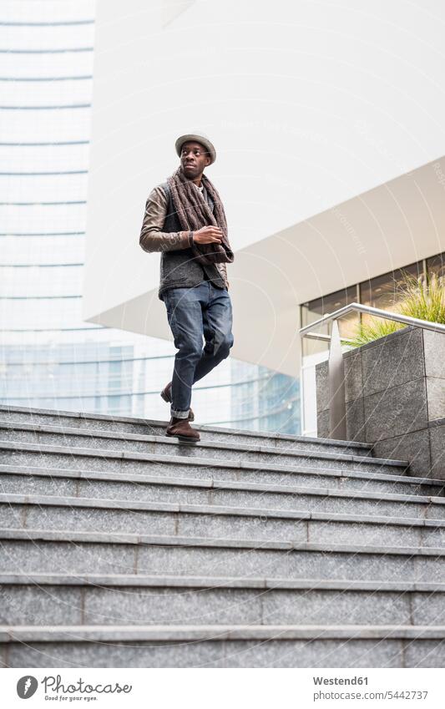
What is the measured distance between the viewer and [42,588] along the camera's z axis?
95.7 inches

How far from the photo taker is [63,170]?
29578 mm

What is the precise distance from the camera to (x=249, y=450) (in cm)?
412

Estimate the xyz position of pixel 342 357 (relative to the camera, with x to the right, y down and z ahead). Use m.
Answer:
(0.92, 0.03, 5.63)

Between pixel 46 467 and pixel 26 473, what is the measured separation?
0.83 feet

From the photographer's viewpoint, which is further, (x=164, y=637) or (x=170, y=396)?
(x=170, y=396)

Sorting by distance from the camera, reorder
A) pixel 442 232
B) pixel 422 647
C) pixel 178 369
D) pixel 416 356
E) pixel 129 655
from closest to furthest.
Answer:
1. pixel 129 655
2. pixel 422 647
3. pixel 178 369
4. pixel 416 356
5. pixel 442 232

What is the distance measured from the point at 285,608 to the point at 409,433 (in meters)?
2.31

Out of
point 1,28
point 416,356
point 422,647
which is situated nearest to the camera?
point 422,647

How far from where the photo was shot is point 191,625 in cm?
254

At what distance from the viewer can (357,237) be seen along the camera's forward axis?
993 cm

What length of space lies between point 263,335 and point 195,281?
10.0 m

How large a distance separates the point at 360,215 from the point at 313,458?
18.2 ft

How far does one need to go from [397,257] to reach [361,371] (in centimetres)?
580

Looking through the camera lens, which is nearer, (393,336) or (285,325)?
(393,336)

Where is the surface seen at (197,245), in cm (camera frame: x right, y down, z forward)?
(-14, -62, 420)

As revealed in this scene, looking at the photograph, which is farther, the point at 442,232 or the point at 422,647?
the point at 442,232

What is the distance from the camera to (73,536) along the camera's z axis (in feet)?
8.82

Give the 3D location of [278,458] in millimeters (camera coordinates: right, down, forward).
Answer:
(316, 590, 4184)

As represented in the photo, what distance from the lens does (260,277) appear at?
11.7m

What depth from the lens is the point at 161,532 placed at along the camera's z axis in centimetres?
307

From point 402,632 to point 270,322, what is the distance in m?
11.0

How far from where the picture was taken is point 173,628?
2363 mm
